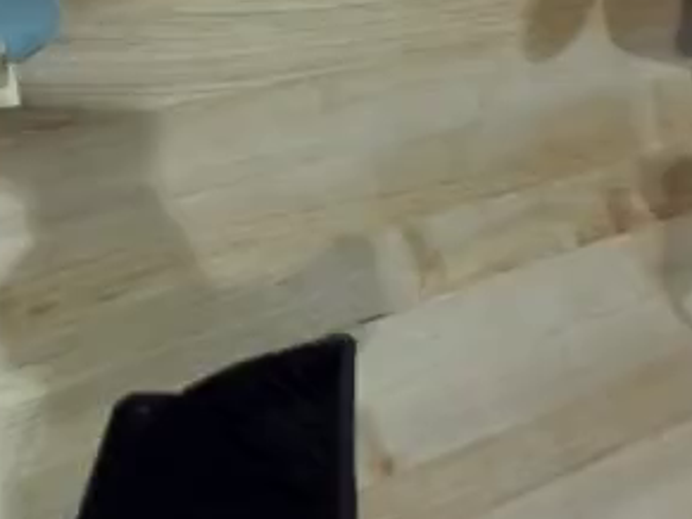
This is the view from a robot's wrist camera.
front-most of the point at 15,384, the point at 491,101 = The point at 15,384.
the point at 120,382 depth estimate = 43.5 centimetres.
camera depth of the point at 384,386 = 49.4 centimetres.
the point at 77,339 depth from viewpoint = 42.7 centimetres.
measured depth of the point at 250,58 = 46.8 centimetres.
